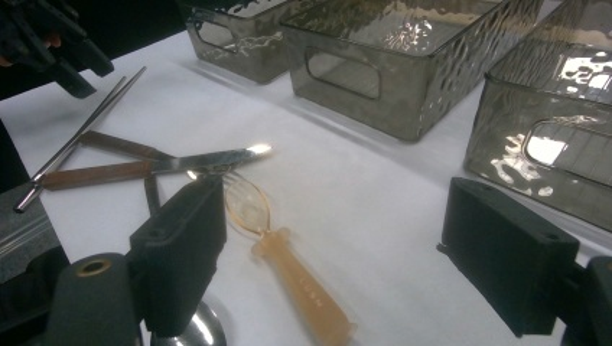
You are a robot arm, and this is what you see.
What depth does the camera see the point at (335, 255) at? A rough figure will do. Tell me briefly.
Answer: The point at (335, 255) is at a depth of 20 centimetres.
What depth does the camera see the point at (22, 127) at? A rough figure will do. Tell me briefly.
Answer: The point at (22, 127) is at a depth of 36 centimetres.
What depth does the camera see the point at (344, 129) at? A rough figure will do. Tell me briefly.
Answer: The point at (344, 129) is at a depth of 29 centimetres.
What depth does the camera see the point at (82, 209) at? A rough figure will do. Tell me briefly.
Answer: The point at (82, 209) is at a depth of 26 centimetres.
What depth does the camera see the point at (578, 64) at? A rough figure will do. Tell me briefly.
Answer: The point at (578, 64) is at a depth of 32 centimetres.
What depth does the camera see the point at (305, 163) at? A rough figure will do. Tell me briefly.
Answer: The point at (305, 163) is at a depth of 26 centimetres.
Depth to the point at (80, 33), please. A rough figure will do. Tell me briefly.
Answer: The camera sees the point at (80, 33) at a depth of 34 centimetres.
